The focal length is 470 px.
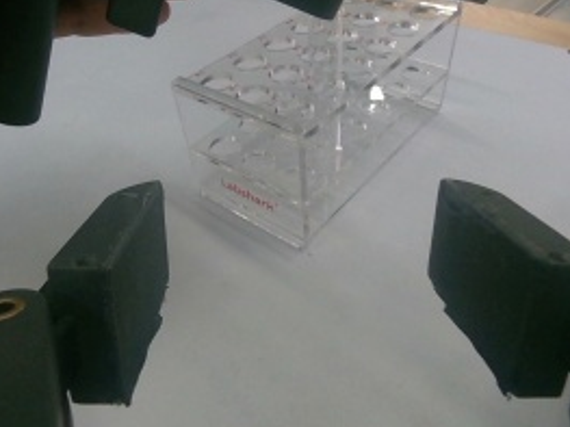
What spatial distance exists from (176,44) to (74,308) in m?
0.398

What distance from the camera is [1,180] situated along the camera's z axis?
0.974ft

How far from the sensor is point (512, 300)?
79 mm

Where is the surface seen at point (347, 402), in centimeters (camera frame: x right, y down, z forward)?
(2.5, 7.4, 18.6)

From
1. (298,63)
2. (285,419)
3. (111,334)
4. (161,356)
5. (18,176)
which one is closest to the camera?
(111,334)

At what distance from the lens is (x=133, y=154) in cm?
31.0

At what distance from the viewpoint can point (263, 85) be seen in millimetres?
226

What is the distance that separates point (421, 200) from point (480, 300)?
18.2 centimetres

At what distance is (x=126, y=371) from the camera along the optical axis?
0.076 m

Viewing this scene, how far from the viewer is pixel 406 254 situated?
0.238 m

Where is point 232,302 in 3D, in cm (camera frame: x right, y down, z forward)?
(-2.5, 4.2, 22.3)

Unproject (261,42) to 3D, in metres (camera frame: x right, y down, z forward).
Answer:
(-0.013, -0.094, 0.260)

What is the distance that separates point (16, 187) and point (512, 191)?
0.298m

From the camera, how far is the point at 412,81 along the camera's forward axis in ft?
0.970

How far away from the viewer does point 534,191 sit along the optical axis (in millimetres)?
265

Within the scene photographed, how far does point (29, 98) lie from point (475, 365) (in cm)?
21.5

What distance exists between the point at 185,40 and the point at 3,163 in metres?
0.200

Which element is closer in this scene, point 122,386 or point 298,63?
point 122,386

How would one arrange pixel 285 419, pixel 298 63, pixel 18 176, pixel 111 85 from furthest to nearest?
1. pixel 111 85
2. pixel 18 176
3. pixel 298 63
4. pixel 285 419

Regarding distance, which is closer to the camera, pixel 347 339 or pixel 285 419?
pixel 285 419

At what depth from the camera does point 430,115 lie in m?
0.316

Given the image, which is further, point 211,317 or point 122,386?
point 211,317

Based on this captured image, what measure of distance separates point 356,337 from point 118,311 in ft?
0.494
